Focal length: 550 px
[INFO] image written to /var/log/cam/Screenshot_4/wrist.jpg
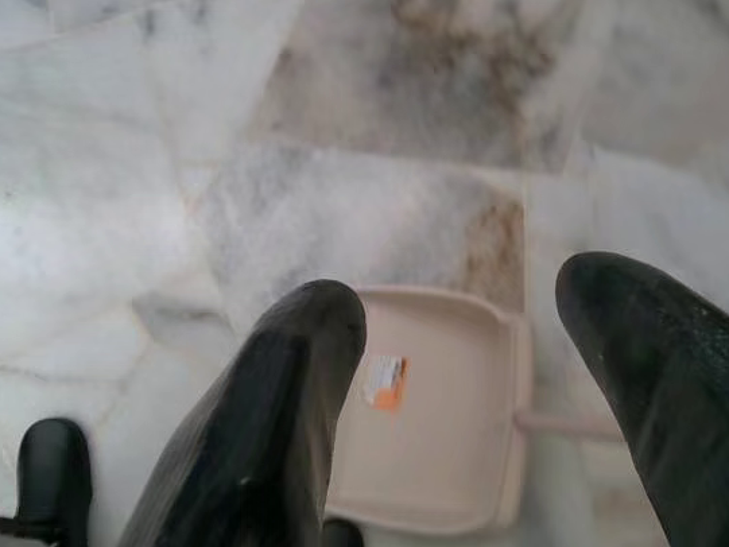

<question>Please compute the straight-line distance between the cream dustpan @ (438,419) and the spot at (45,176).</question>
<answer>It comes to 570 mm.</answer>
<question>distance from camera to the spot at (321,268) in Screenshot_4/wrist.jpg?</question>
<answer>I'd estimate 683 mm.</answer>
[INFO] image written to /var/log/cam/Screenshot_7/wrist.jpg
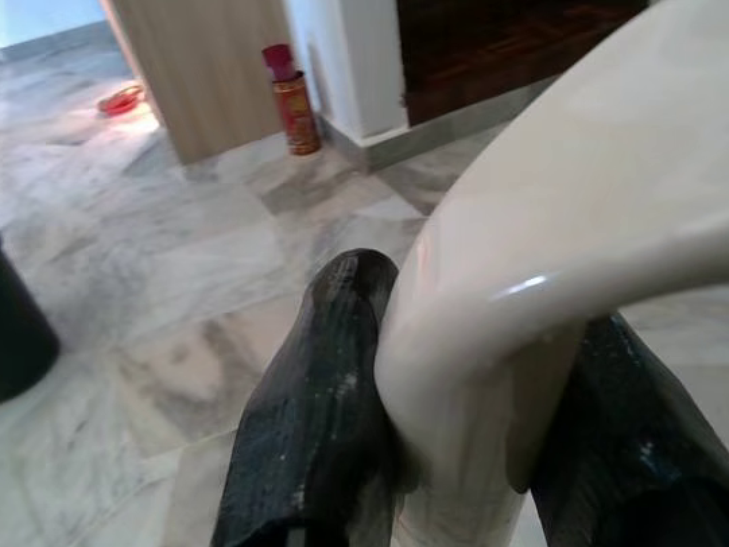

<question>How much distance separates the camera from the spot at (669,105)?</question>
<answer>Depth: 61 mm.</answer>
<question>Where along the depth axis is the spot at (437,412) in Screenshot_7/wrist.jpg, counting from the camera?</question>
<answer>Somewhere near 59 mm.</answer>
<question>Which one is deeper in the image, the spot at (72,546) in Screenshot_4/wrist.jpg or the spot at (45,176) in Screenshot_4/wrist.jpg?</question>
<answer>Probably the spot at (45,176) in Screenshot_4/wrist.jpg.</answer>
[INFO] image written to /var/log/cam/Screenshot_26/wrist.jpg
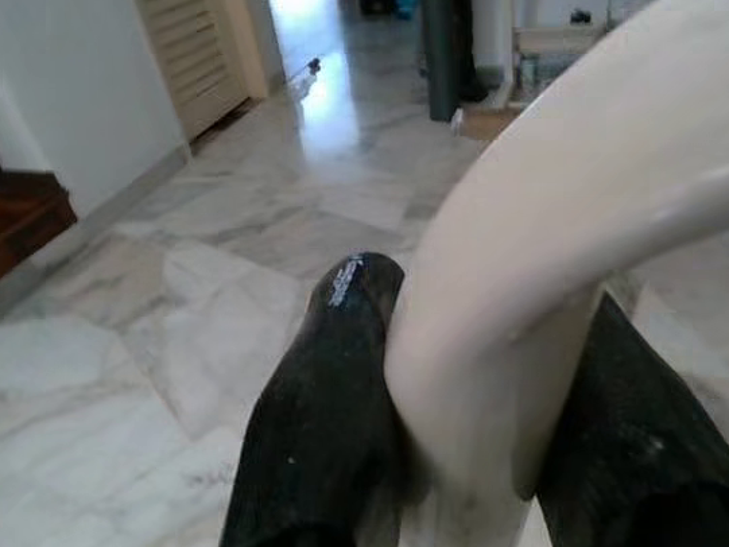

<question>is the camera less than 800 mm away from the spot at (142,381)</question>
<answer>no</answer>
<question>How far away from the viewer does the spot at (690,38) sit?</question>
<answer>Maybe 62 mm.</answer>
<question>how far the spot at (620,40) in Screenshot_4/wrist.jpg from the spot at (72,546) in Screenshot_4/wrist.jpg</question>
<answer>About 978 mm.</answer>
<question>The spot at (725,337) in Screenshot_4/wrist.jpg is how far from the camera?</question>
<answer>Depth: 63 mm.</answer>
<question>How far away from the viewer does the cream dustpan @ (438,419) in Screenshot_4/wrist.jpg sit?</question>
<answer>Looks like 627 mm.</answer>
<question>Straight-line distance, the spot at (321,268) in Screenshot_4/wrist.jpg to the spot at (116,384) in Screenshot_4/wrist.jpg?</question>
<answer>Around 273 mm.</answer>
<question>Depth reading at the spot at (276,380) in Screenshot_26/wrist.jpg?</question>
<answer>Looks like 68 mm.</answer>
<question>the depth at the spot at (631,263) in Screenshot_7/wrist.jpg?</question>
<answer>Roughly 60 mm from the viewpoint.</answer>
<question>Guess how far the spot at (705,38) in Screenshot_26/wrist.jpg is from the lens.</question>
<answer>61 mm from the camera.</answer>
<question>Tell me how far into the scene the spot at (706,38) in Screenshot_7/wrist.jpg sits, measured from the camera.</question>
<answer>The camera is 61 mm from the spot at (706,38) in Screenshot_7/wrist.jpg.</answer>
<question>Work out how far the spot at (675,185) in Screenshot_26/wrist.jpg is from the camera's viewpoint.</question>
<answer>I'd say 58 mm.</answer>
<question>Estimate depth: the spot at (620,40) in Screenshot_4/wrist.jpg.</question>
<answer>Roughly 812 mm.</answer>
